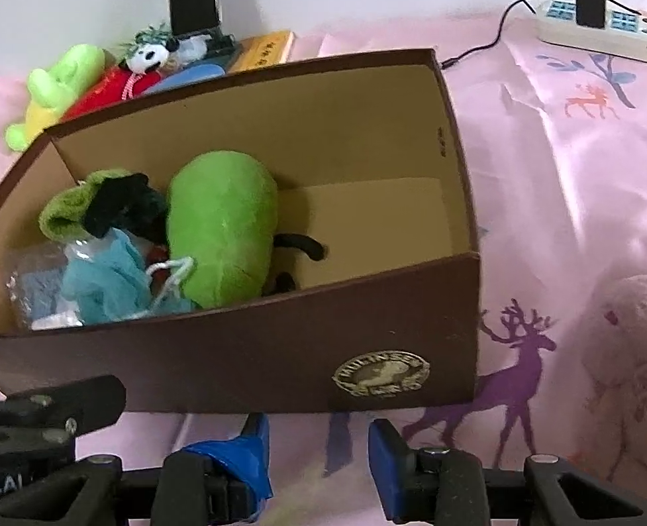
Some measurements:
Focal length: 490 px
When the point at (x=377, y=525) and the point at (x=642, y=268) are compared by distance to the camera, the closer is the point at (x=377, y=525).
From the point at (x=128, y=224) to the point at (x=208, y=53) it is forty-three centimetres.
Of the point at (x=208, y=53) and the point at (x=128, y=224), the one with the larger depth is the point at (x=208, y=53).
